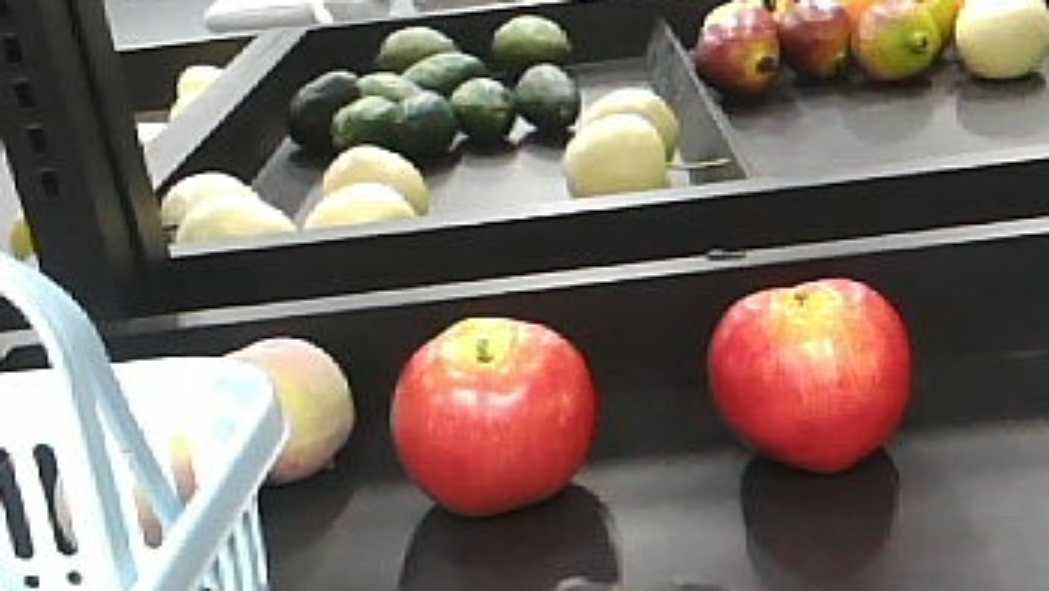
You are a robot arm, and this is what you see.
Operator: Please work out how wide the red apple at (810, 361) is.
Robot: Just about 3.8 in.
